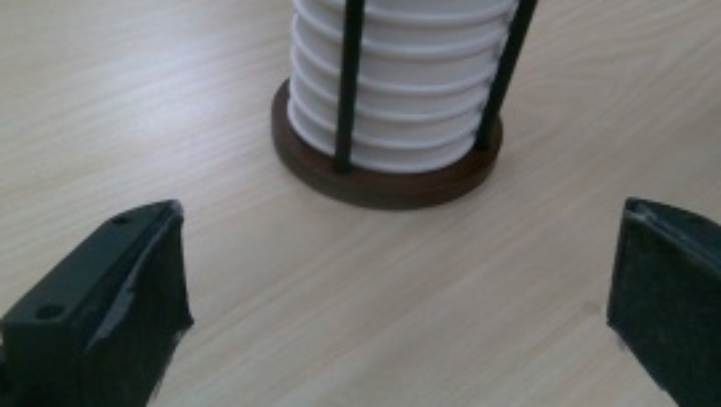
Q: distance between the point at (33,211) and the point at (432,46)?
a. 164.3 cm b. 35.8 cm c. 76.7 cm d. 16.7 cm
d.
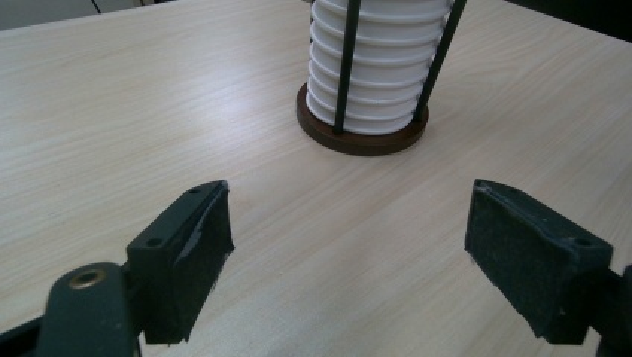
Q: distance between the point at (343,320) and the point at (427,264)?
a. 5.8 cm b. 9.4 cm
a.
